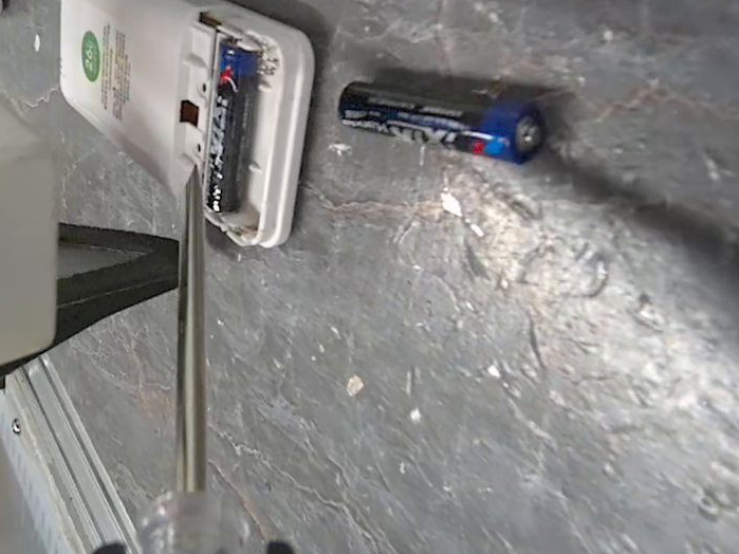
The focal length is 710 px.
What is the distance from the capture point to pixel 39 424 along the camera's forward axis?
0.394 meters

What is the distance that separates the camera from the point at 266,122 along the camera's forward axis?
170mm

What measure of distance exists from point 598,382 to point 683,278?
2.3 centimetres

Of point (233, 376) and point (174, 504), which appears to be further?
point (233, 376)

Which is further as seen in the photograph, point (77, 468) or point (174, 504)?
point (77, 468)

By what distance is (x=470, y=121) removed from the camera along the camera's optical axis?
5.16 inches

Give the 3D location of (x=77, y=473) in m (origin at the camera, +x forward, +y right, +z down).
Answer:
(0.358, -0.153, 0.096)

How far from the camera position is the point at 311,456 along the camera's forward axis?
0.203 metres

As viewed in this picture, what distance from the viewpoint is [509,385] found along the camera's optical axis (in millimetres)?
151

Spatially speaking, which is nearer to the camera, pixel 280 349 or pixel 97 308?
pixel 97 308

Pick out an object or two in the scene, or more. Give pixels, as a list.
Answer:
- screwdriver [192, 343]

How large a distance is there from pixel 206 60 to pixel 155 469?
16.9cm

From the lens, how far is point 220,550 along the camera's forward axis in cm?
9.1

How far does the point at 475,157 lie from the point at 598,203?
0.021 m

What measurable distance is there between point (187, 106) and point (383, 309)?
0.073 metres

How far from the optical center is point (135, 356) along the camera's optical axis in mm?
277

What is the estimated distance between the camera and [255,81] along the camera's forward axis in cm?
16.8

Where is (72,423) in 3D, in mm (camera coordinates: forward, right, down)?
(351, -154, 71)
